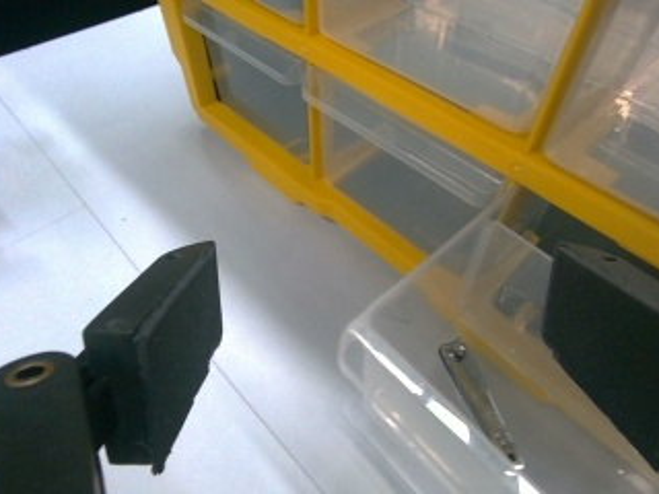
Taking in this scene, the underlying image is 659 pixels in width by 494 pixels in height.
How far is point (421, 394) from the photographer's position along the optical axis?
0.124 metres

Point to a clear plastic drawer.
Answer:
(441, 396)

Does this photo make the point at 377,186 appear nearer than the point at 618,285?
No

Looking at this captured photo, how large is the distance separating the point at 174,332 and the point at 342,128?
185 mm

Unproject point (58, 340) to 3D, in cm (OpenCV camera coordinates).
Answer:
(-15.0, 5.2, 25.1)

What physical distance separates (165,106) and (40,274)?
0.180 m

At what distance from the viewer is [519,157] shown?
0.526 feet

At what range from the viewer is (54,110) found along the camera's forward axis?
0.381m

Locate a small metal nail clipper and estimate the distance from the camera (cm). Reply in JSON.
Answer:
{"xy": [480, 402], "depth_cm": 22.0}

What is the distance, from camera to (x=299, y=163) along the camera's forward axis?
299 millimetres

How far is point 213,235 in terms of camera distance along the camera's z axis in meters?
0.296

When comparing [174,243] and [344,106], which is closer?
[344,106]

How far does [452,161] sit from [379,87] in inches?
1.81

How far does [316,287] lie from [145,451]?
20.3 cm

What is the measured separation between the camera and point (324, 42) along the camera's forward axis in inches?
8.35

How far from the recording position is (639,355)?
72 millimetres

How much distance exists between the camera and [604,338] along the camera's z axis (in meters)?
0.080

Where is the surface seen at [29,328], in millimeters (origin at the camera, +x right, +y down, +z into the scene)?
(-169, 46, 256)

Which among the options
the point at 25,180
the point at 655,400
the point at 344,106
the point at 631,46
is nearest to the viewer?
the point at 655,400
